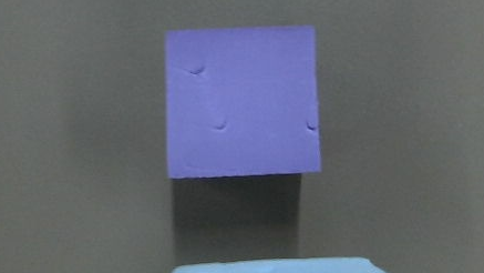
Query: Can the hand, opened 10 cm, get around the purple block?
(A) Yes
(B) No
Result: (A)
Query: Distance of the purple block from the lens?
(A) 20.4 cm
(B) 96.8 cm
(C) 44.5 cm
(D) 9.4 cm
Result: (A)
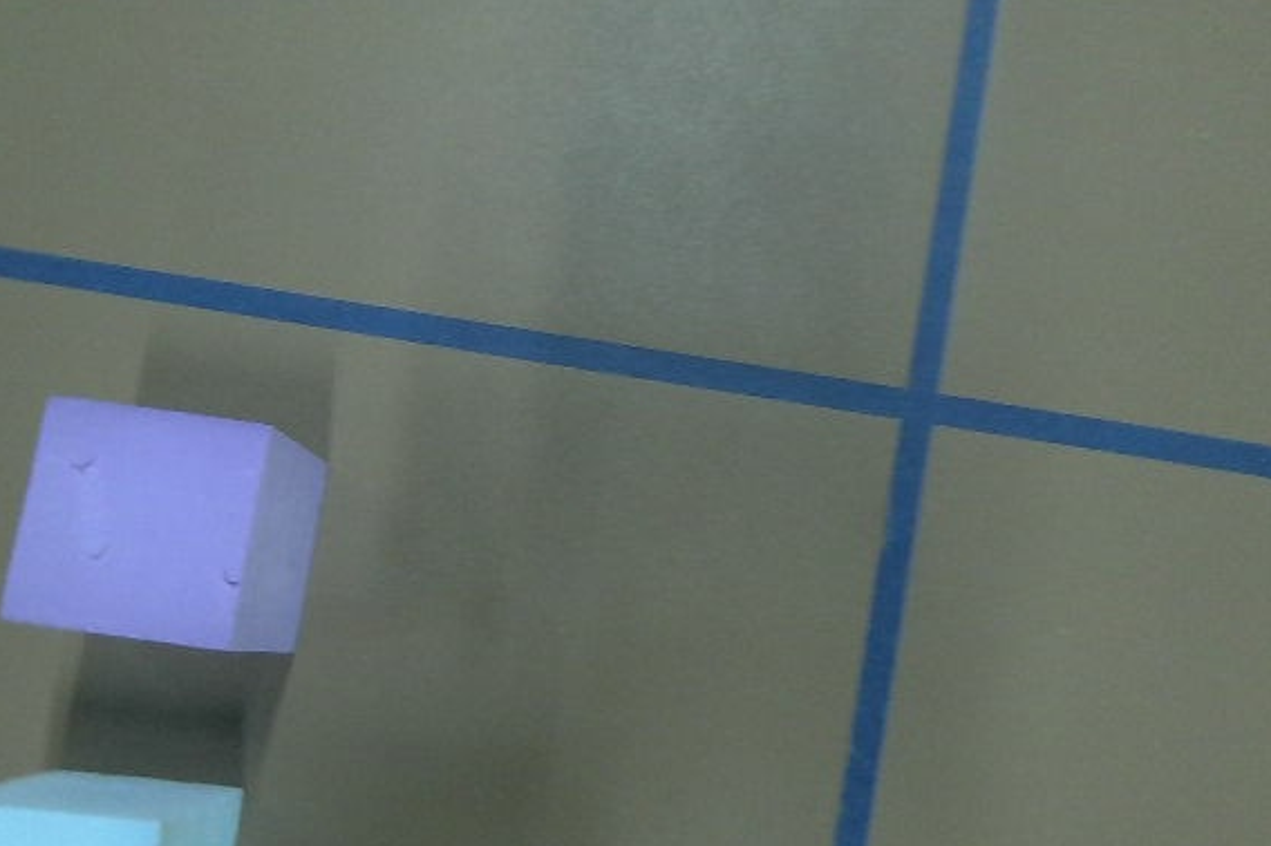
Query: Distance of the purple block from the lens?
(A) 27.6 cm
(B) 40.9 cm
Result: (A)
